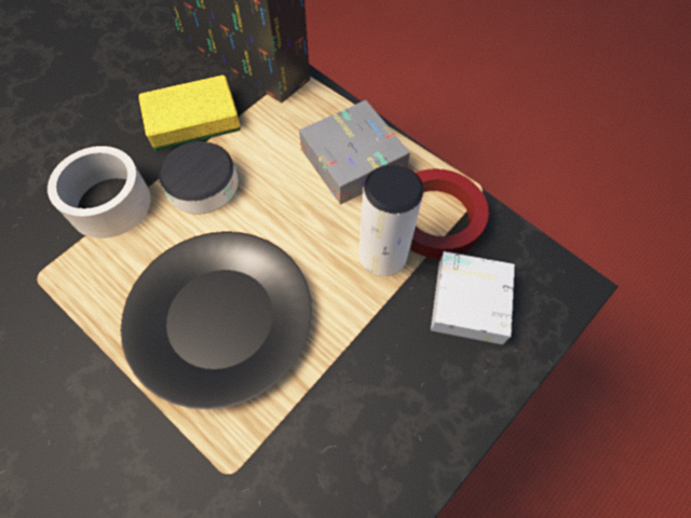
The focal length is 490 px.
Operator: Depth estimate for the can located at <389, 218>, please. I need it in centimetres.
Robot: Roughly 42.6 cm from the viewpoint.
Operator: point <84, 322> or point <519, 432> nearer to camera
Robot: Point <84, 322> is closer.
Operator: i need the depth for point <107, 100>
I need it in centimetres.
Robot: 65.3 cm, roughly.
